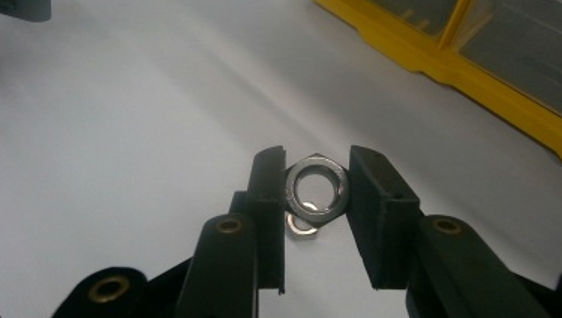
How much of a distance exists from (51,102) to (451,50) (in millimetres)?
312

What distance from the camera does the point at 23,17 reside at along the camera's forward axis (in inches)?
8.62

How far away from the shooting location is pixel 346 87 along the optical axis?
9.93 inches

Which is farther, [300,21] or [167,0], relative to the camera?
[167,0]

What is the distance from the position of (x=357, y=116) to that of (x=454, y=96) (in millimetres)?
74

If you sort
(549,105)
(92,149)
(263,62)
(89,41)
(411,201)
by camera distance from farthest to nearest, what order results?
(89,41), (263,62), (92,149), (549,105), (411,201)

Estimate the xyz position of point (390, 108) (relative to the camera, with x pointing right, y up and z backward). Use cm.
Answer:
(8.1, 3.7, -24.0)

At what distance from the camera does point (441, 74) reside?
0.230m

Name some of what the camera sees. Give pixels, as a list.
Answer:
- hex nut [316, 188]

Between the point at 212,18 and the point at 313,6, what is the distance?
0.308 ft

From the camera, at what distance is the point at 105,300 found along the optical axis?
0.183ft

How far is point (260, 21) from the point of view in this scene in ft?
0.963

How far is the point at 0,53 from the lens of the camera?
0.297 metres

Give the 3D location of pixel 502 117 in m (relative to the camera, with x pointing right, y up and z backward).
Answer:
(0.158, 0.029, -0.227)

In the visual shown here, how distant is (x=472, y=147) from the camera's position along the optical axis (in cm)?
21.9

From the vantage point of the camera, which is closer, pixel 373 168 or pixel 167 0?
pixel 373 168

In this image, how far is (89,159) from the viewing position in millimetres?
241

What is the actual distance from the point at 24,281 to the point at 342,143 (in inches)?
8.76
